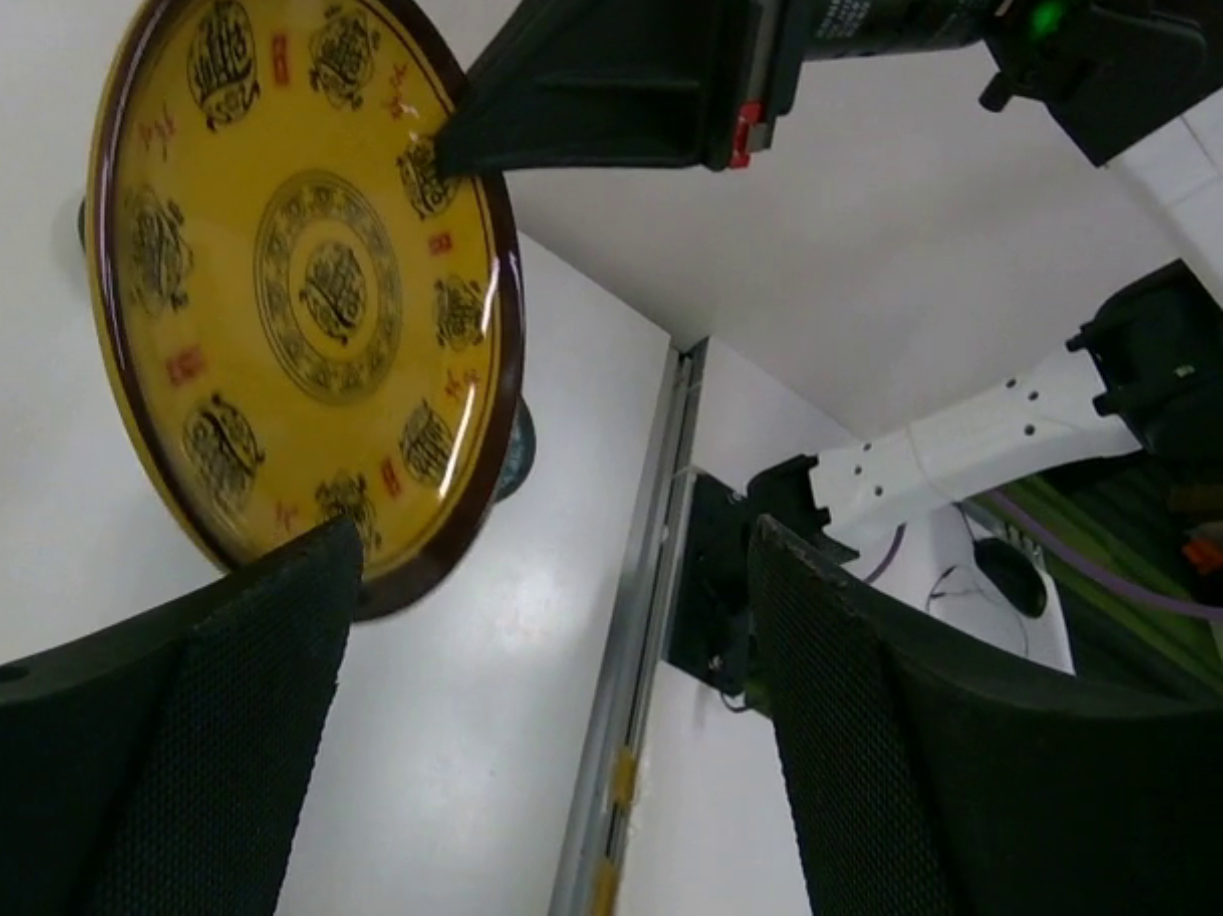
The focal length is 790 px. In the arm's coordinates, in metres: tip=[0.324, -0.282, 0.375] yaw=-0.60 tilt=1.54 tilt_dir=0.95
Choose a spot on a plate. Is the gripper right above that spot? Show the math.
Plate: at (300, 274)
Where the gripper would land: (198, 839)
Gap right in the image ≈ -0.055 m, ignoring height (the point only appears right of the landing spot because of the viewpoint)
Gap up in the image ≈ 0.062 m
Image right, in the arm's axes = (cos(yaw), sin(yaw)) = (cos(-0.60), sin(-0.60)) = (0.825, -0.565)
Image up, in the arm's axes = (-sin(yaw), cos(yaw)) = (0.565, 0.825)
Move = gap right × image right + gap up × image up = -0.055 × (0.825, -0.565) + 0.062 × (0.565, 0.825) = (-0.010, 0.082) m
Goal = tip + move = (0.324, -0.282) + (-0.010, 0.082) = (0.314, -0.200) m
Distance to move = √((-0.010)² + 0.082²) = 0.083 m
Lined up (within 0.02 m)? 0.083 ≥ 0.02, so no
